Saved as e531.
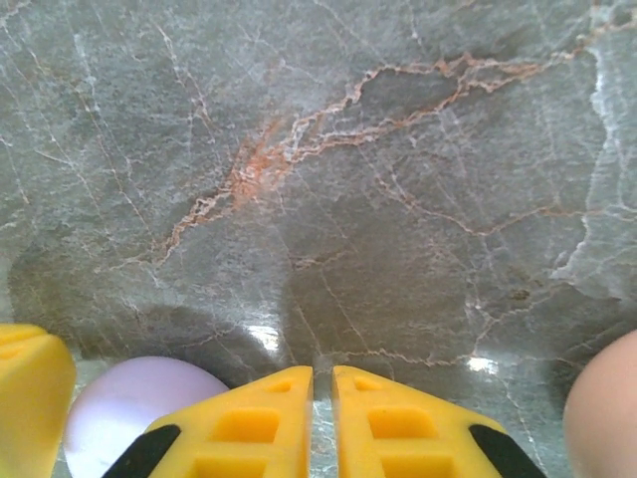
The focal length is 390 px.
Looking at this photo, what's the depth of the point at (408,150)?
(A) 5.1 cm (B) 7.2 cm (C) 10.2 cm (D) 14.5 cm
(B) 7.2 cm
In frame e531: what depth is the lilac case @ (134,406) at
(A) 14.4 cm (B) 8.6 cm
(B) 8.6 cm
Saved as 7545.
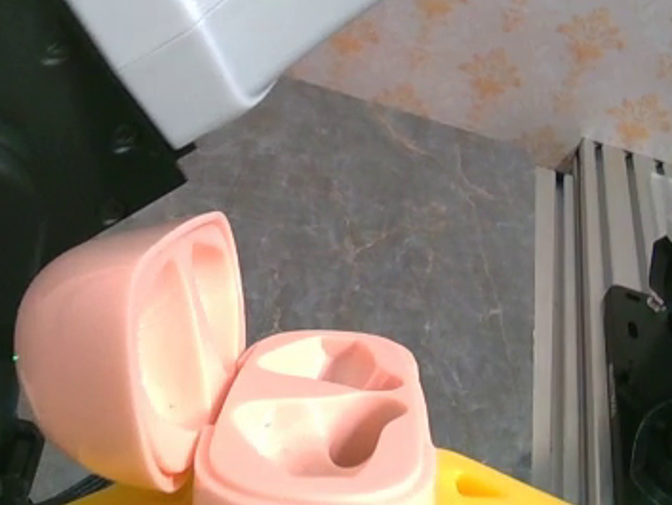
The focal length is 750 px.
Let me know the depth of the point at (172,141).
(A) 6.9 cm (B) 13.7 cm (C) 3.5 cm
(B) 13.7 cm
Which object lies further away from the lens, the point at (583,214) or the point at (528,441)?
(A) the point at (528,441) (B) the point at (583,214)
(B) the point at (583,214)
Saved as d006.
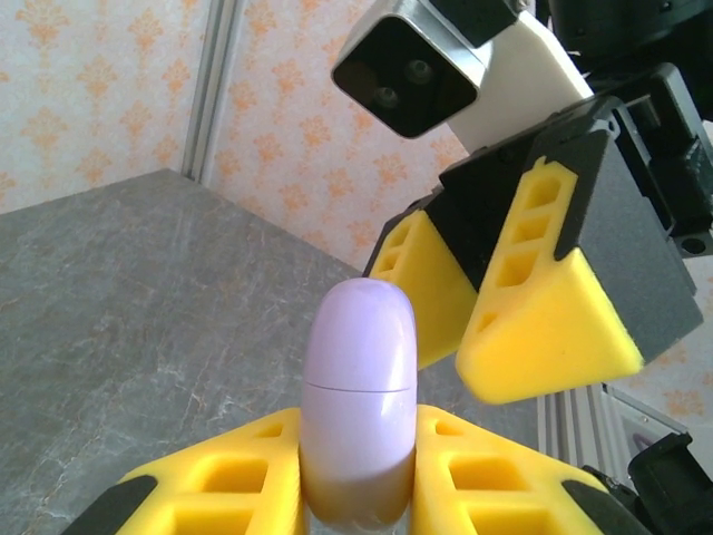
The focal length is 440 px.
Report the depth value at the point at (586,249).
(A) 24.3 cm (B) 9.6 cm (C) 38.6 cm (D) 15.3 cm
(B) 9.6 cm
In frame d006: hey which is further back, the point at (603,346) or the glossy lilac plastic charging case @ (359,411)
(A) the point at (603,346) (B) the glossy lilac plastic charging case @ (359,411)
(A) the point at (603,346)
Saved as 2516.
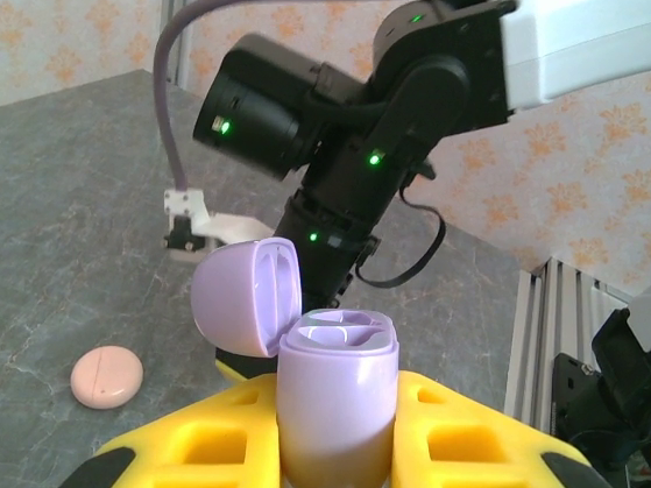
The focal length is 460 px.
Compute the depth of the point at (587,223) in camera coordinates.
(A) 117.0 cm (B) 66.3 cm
(B) 66.3 cm
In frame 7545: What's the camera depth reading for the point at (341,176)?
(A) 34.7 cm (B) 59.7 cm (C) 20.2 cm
(B) 59.7 cm
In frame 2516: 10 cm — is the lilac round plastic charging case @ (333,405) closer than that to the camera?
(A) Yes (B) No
(A) Yes
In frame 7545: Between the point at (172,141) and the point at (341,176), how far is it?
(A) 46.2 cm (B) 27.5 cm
(A) 46.2 cm
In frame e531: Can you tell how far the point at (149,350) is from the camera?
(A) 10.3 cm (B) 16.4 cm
(A) 10.3 cm
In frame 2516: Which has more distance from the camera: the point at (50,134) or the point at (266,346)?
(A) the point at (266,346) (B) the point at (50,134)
(B) the point at (50,134)
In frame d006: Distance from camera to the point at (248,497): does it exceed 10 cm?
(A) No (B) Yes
(A) No
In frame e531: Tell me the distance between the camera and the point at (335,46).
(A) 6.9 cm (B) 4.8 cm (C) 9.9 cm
(A) 6.9 cm
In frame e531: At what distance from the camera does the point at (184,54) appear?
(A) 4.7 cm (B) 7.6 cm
(B) 7.6 cm
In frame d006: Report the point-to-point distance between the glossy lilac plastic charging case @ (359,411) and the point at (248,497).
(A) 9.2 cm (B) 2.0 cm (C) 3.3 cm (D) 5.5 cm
(B) 2.0 cm
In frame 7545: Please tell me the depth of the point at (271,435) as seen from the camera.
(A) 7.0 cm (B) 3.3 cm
(A) 7.0 cm
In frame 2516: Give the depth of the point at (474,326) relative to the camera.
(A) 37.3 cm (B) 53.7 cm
(B) 53.7 cm
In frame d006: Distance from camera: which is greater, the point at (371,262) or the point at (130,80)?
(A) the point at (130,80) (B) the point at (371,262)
(A) the point at (130,80)
